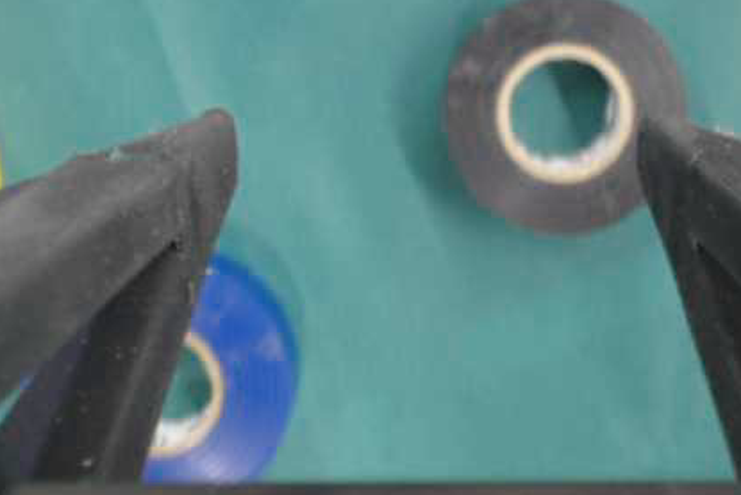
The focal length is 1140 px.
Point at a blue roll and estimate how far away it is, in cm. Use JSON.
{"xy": [224, 444], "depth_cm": 31.3}
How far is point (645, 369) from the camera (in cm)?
33.3
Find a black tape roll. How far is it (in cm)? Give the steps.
Pixel: (584, 192)
Opposite edges: (510, 218), (610, 0)
Span in pixels = √((610 − 510)² + (218 − 0)²) = 240 px
True span ≈ 6.5 cm
Depth = focal length × true span / span in pixels = 1140 × 6.5 / 240 = 30.9 cm
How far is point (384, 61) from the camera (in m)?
0.328
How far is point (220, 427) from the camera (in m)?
0.313
